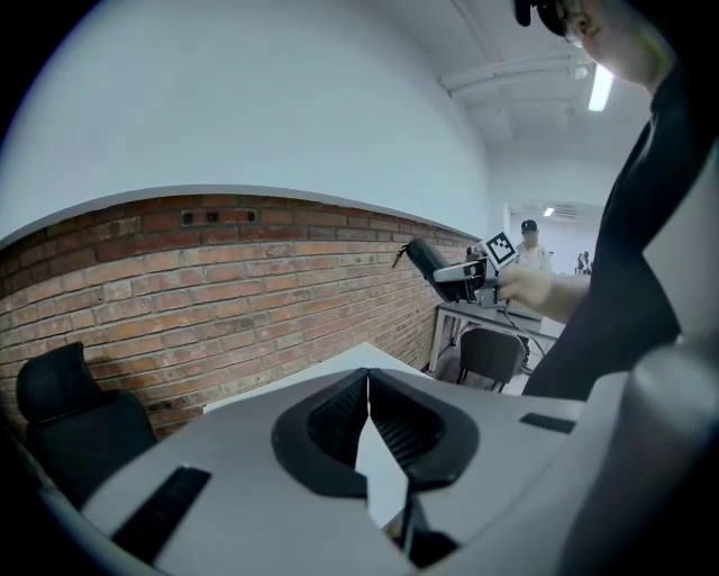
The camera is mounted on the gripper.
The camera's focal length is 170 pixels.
[request] Answer this for the image: point (x=513, y=255) closer to the camera than point (x=371, y=192)? Reply YES or NO.
[reply] YES
[request] If you stretched a string from the case @ (x=427, y=261) straight to point (x=330, y=380), how long would it be? No need to be exact.
[reply] 310 mm
[request] For this image, determine the depth of the case @ (x=427, y=261). No need to be exact.
[reply] 337 mm
